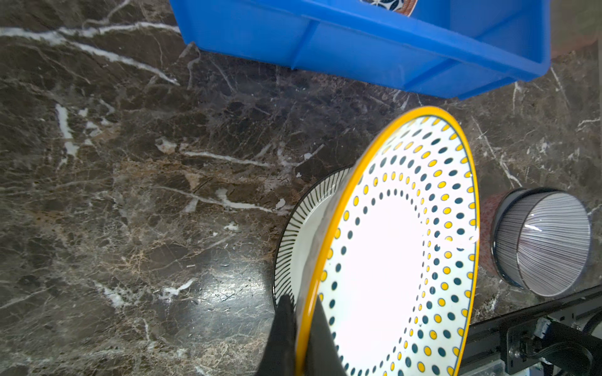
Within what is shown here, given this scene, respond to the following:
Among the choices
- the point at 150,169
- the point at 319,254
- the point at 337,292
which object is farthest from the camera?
the point at 150,169

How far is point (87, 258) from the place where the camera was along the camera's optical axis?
0.175 m

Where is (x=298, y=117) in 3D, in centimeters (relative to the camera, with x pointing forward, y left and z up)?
(23.5, 0.0, 7.4)

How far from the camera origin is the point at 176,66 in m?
0.197

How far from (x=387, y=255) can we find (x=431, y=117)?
9.1cm

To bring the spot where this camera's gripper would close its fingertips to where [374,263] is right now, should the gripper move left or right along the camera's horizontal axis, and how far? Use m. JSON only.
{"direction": "right", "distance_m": 0.052}

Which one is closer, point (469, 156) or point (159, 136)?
point (469, 156)

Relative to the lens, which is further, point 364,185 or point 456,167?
point 456,167

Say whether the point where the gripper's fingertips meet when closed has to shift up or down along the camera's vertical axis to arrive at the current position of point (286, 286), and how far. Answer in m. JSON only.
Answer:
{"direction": "down", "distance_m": 0.035}

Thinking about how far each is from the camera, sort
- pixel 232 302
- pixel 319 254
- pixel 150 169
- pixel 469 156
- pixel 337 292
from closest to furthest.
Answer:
pixel 319 254 → pixel 337 292 → pixel 469 156 → pixel 150 169 → pixel 232 302

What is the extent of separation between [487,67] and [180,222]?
0.321 meters

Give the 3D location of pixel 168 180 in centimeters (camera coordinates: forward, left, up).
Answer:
(19.4, 12.0, 0.7)

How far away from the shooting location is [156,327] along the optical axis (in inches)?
7.51

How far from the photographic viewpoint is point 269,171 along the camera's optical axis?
224mm

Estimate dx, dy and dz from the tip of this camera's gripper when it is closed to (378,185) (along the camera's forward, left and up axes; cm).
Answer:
(4.0, -5.2, 5.3)

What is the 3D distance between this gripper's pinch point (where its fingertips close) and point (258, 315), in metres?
0.151

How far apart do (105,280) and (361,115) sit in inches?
11.84

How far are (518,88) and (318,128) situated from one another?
38.8 centimetres

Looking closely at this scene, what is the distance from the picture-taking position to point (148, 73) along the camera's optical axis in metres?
0.190

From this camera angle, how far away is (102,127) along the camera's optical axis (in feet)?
0.587

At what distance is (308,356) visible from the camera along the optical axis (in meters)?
0.067

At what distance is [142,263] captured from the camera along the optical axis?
0.616 feet

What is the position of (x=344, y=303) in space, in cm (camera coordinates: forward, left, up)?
(12.4, -2.7, -6.3)

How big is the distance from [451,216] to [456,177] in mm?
37

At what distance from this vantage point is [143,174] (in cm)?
18.8

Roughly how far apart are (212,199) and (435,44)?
0.756 ft

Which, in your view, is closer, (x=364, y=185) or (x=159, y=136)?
(x=364, y=185)
